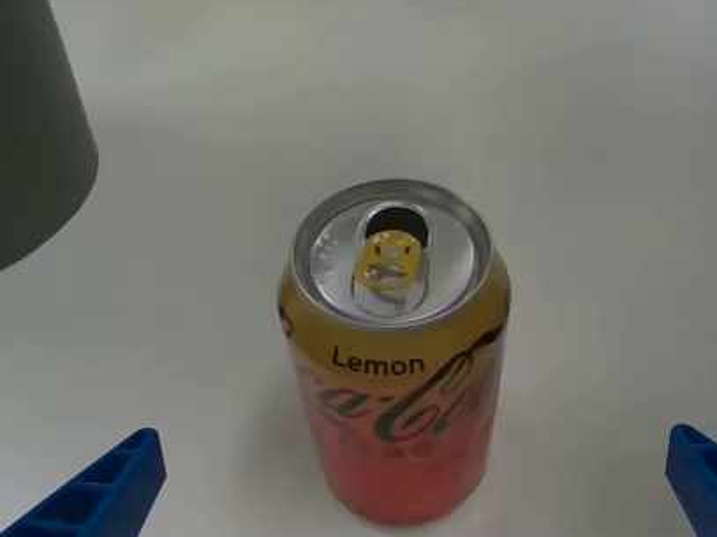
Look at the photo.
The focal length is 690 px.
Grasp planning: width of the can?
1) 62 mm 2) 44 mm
1
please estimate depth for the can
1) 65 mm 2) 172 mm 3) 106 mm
2
